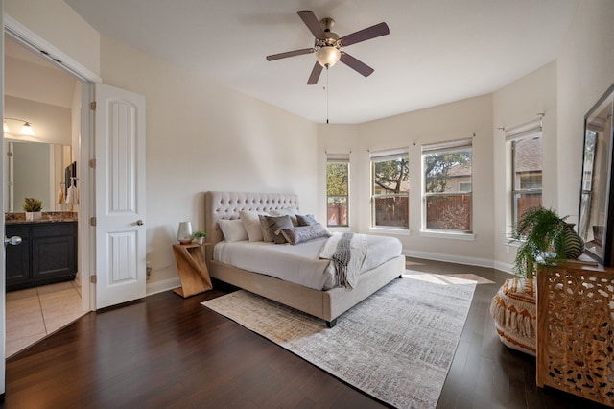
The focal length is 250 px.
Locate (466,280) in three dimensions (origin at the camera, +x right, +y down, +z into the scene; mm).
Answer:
(2348, 1121, 3670)

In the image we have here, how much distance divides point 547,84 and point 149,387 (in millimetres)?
5447

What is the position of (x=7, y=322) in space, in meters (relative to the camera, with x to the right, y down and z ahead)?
(-2.88, 1.13, 2.40)

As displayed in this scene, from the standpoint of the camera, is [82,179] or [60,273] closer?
[82,179]

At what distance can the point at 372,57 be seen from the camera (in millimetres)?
3178

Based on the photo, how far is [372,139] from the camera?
577 cm

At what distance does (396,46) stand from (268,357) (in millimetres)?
3483

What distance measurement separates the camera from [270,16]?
2475 mm

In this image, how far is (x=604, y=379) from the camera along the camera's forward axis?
4.65 ft

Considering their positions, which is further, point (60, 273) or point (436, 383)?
point (60, 273)

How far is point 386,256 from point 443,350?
1381 mm

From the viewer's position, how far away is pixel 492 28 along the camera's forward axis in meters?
2.65

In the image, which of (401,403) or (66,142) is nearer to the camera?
(401,403)

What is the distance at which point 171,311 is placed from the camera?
8.87 ft

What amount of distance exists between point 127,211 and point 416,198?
4.93 m

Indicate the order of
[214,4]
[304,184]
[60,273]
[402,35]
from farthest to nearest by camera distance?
[304,184] → [60,273] → [402,35] → [214,4]

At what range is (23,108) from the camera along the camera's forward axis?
147 inches

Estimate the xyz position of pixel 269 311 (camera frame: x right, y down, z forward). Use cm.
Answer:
(-41, 115, 268)

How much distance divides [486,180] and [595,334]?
3.55 metres

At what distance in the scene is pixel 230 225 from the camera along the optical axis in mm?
3684

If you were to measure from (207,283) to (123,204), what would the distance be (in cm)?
142

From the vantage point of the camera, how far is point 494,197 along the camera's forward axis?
4359 mm

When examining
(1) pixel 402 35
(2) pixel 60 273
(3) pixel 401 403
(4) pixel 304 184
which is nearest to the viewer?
(3) pixel 401 403
